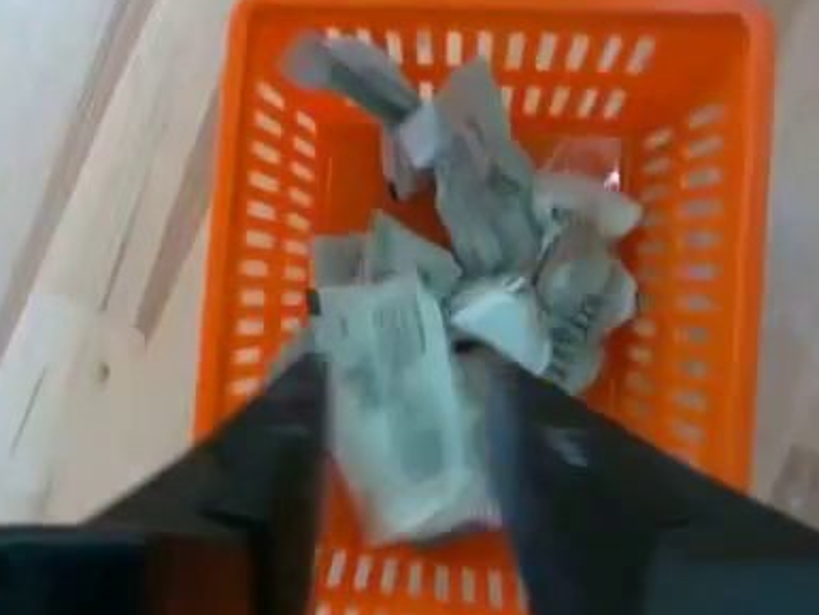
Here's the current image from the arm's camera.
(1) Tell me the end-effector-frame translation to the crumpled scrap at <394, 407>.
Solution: Left: 0.1 centimeters, down: 3.1 centimeters, forward: 4.9 centimeters.
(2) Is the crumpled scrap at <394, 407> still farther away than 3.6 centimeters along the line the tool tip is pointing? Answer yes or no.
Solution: Yes.
